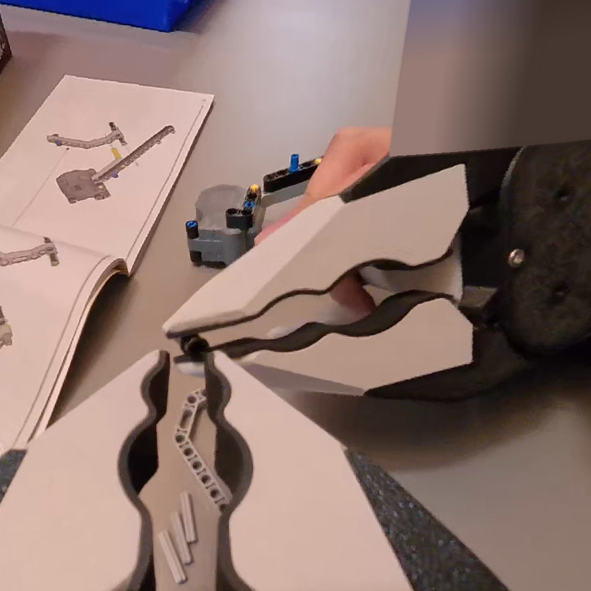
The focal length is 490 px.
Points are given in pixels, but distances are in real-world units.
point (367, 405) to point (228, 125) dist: 252 millimeters
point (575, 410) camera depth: 282 millimeters
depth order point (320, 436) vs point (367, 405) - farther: point (367, 405)
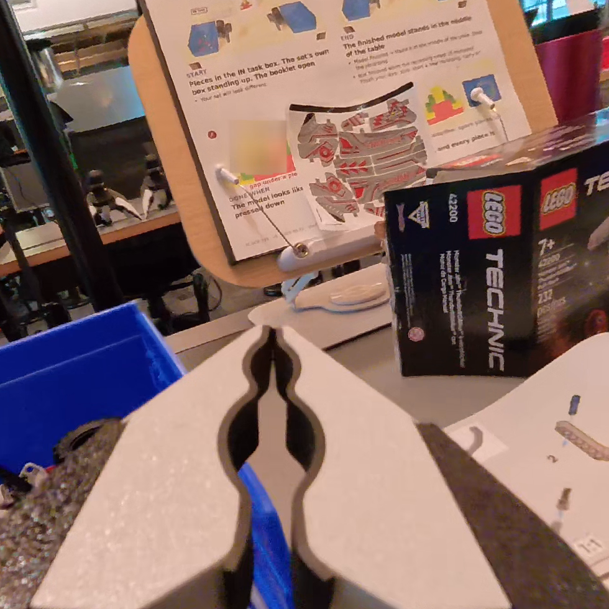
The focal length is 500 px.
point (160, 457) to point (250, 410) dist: 23 millimeters
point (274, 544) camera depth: 137 millimeters
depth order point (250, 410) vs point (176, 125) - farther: point (176, 125)
